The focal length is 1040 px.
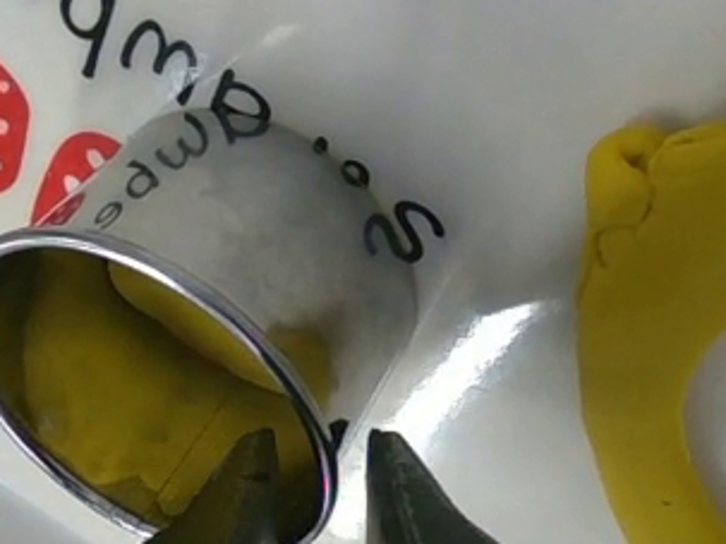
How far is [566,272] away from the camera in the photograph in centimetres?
14.5

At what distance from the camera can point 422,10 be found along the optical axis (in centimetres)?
13.1

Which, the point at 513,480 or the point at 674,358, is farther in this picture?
the point at 513,480

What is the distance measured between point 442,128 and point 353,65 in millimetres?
14

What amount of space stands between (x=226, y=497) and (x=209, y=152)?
0.171ft

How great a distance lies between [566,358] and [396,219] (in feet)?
0.107

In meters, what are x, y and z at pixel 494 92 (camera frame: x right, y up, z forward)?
(0.017, 0.023, 0.133)

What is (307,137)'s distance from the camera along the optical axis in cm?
14.8

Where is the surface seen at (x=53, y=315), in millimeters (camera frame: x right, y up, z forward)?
(-47, -7, 156)

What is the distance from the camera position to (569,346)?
0.153m

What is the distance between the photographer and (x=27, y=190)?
179 mm

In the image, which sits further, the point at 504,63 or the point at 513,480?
the point at 513,480

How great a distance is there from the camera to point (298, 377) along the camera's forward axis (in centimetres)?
12.6

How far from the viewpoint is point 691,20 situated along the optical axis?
0.119 metres

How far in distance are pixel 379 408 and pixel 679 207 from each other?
0.235 ft

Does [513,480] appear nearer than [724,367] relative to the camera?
No

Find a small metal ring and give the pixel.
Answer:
(293, 243)

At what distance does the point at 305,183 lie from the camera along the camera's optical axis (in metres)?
0.143
